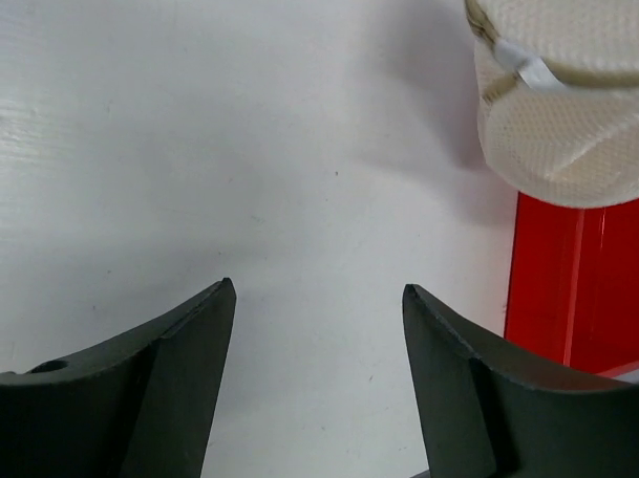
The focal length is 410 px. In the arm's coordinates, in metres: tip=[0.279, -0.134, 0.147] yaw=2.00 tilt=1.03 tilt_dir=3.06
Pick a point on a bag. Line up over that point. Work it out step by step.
Bag: at (574, 60)
Going straight down, the gripper lands at: (190, 263)
Offset right in the picture ≈ 0.114 m
Offset up in the picture ≈ 0.100 m
Picture right, in the arm's axes = (cos(yaw), sin(yaw)) = (cos(2.00), sin(2.00)) = (-0.416, 0.909)
Picture up, in the arm's axes = (-sin(yaw), cos(yaw)) = (-0.909, -0.416)
Move = offset right × picture right + offset up × picture up = 0.114 × (-0.416, 0.909) + 0.100 × (-0.909, -0.416) = (-0.138, 0.062) m
Goal = tip + move = (0.279, -0.134) + (-0.138, 0.062) = (0.141, -0.072) m
Length of the move = √((-0.138)² + 0.062²) = 0.151 m
Lined up before moving (within 0.02 m)? 0.151 ≥ 0.02, so no
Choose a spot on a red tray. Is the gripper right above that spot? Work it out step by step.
Red tray: at (560, 322)
Going straight down, the gripper lands at: (190, 263)
Offset right in the picture ≈ 0.357 m
Offset up in the picture ≈ -0.073 m
Picture right, in the arm's axes = (cos(yaw), sin(yaw)) = (cos(2.00), sin(2.00)) = (-0.416, 0.909)
Picture up, in the arm's axes = (-sin(yaw), cos(yaw)) = (-0.909, -0.416)
Move = offset right × picture right + offset up × picture up = 0.357 × (-0.416, 0.909) + (-0.073) × (-0.909, -0.416) = (-0.082, 0.355) m
Goal = tip + move = (0.279, -0.134) + (-0.082, 0.355) = (0.197, 0.221) m
Length of the move = √((-0.082)² + 0.355²) = 0.364 m
Lined up (within 0.02 m)? 0.364 ≥ 0.02, so no
